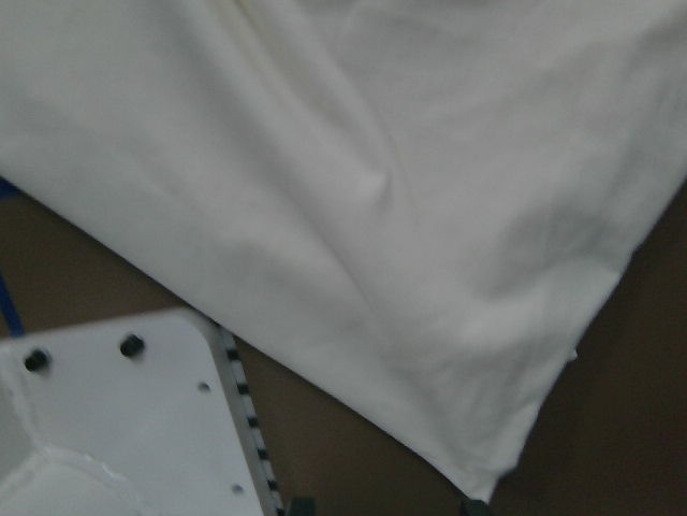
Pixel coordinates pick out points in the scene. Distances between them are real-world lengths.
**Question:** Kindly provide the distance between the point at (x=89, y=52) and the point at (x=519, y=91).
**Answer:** 7.6 in

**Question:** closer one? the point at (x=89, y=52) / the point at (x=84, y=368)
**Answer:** the point at (x=89, y=52)

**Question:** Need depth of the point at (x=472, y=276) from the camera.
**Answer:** 8.4 in

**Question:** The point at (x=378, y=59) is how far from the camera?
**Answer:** 8.3 in

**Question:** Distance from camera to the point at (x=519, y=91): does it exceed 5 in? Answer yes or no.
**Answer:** yes

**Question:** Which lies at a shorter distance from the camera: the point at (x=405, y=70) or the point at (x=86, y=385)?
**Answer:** the point at (x=405, y=70)

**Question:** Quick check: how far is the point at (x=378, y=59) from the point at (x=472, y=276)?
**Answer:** 4.0 in

